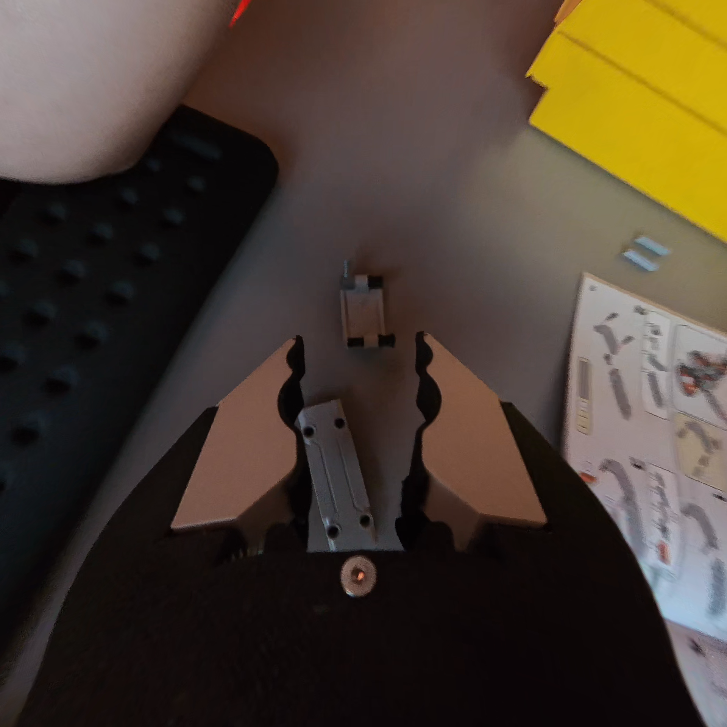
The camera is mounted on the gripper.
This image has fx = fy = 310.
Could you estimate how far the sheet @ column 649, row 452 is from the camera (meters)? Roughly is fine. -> 0.17 m.
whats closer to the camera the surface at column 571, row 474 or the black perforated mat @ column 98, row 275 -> The surface at column 571, row 474.
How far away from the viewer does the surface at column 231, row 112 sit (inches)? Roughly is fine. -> 7 in.
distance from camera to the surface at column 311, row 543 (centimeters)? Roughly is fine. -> 15 cm.
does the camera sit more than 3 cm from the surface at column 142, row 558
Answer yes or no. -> Yes.
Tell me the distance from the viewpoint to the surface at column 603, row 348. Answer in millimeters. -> 191 mm.
